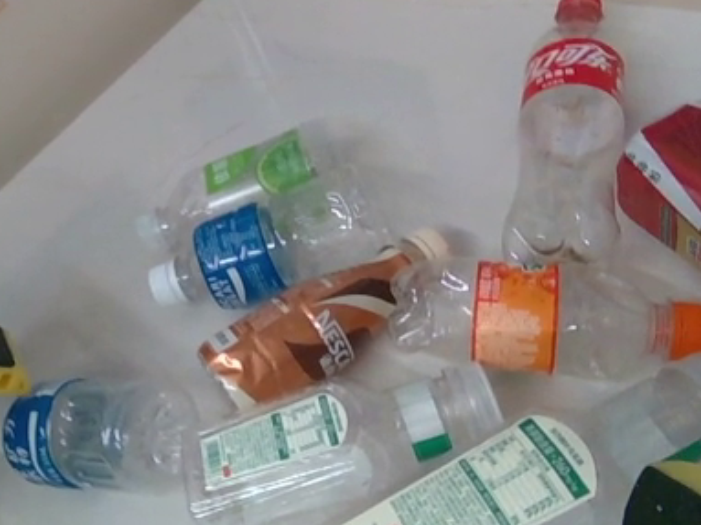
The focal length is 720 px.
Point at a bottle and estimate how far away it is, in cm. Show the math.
Pixel: (560, 218)
Edges: (521, 125), (623, 131)
Span in pixels = sqrt((623 - 521)**2 + (131 - 125)**2) = 102 px
True span ~ 6.0 cm
Distance from the camera = focal length * true span / span in pixels = 720 * 6.0 / 102 = 42.4 cm
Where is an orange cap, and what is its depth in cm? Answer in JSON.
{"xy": [690, 317], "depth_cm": 35.2}
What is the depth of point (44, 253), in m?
0.631
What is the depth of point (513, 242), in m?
0.410
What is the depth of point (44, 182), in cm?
70.5
